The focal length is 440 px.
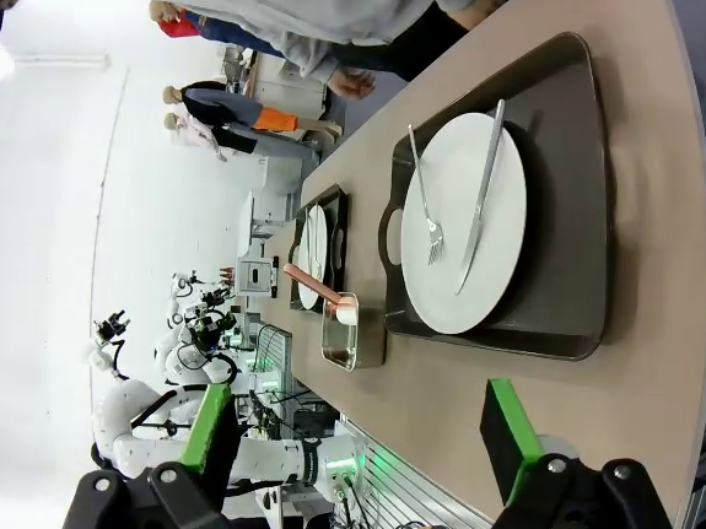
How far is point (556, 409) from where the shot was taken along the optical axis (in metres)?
0.359

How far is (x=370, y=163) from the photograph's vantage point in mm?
849

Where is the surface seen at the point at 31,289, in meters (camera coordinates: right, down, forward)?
(-3.966, 0.277, 4.477)

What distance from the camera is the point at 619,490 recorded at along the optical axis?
7.8 cm

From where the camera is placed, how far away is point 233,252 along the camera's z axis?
18.495 ft

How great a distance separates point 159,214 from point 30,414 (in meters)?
3.077

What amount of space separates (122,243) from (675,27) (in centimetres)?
572.0

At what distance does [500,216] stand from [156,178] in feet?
18.317

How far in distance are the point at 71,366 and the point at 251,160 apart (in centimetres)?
352.5

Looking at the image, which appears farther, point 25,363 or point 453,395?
point 25,363

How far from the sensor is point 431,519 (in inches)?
30.47

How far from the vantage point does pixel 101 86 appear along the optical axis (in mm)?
4918

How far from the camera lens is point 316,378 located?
1055 mm

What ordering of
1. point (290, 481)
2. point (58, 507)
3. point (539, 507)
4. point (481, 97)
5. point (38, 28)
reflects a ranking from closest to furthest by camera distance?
1. point (539, 507)
2. point (481, 97)
3. point (290, 481)
4. point (58, 507)
5. point (38, 28)

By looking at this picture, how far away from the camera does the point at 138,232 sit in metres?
5.127

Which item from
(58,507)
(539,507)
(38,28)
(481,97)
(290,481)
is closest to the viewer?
(539,507)

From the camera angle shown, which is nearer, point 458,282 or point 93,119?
point 458,282

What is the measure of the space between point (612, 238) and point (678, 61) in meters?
0.157

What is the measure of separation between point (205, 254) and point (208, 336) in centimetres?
440.1

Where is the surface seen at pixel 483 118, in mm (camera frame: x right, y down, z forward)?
(146, -166, 470)

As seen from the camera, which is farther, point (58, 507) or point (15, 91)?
point (15, 91)

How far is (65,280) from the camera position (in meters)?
4.683

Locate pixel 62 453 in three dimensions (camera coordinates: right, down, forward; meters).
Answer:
(-3.660, 2.322, 4.366)
